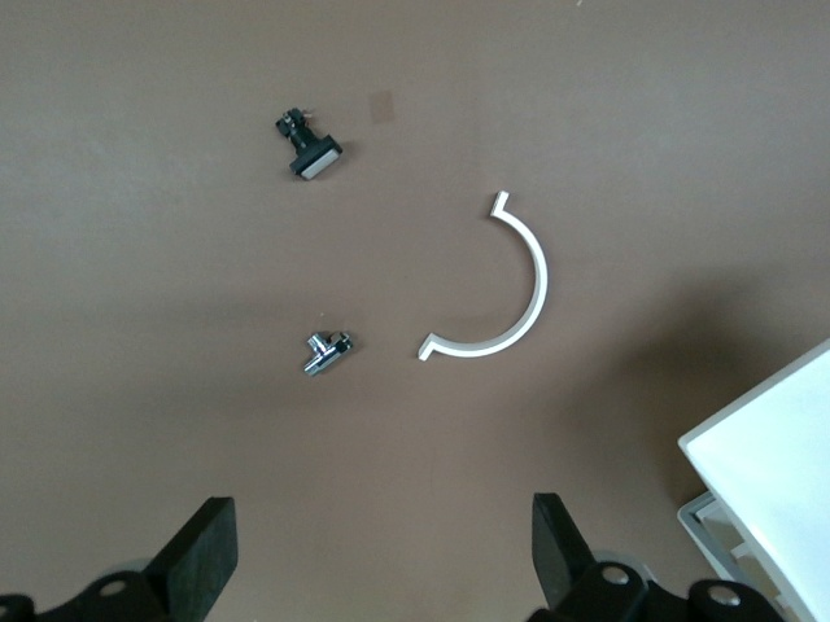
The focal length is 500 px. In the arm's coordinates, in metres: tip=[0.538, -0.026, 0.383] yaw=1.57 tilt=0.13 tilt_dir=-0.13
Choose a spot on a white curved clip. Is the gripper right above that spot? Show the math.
White curved clip: at (433, 344)
Spot straight below the gripper: (415, 295)
Offset right in the picture ~ 0.019 m
Offset up in the picture ~ -0.050 m
Picture right, in the arm's axes = (cos(yaw), sin(yaw)) = (cos(1.57), sin(1.57)) = (0.001, 1.000)
Picture up, in the arm's axes = (-sin(yaw), cos(yaw)) = (-1.000, 0.001)
Move = offset right * picture right + offset up * picture up = 0.019 * (0.001, 1.000) + (-0.050) * (-1.000, 0.001) = (0.050, 0.019) m
New position = tip + move = (0.538, -0.026) + (0.050, 0.019) = (0.588, -0.007) m
Distance to move = sqrt(0.050**2 + 0.019**2) = 0.053 m
Lined up (within 0.02 m)? 0.053 >= 0.02, so no
